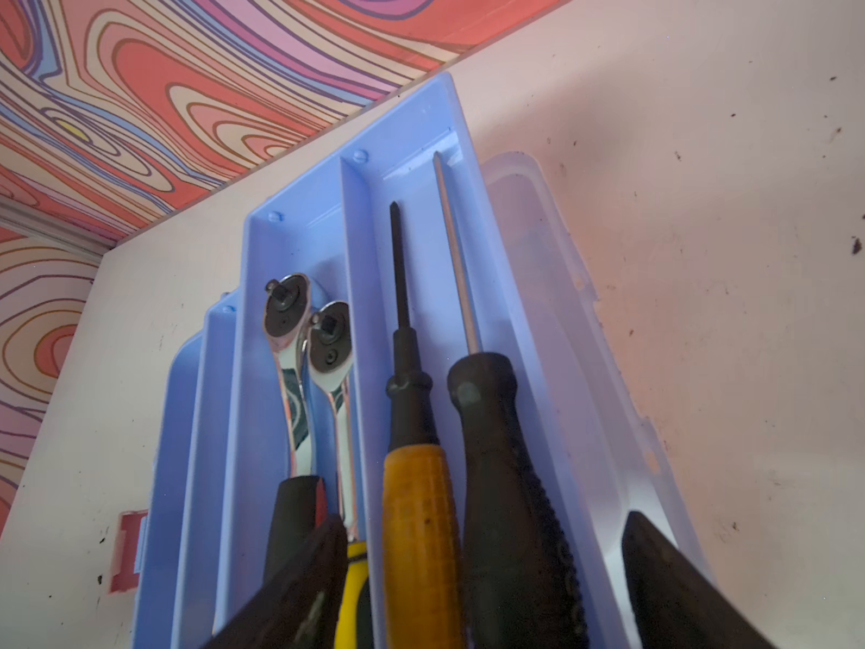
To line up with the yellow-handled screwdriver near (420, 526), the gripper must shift left.
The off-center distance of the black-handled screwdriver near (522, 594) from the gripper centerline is 1 cm right.
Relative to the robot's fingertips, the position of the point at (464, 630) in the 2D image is lower.
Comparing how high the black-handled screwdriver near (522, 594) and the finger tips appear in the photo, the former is lower.
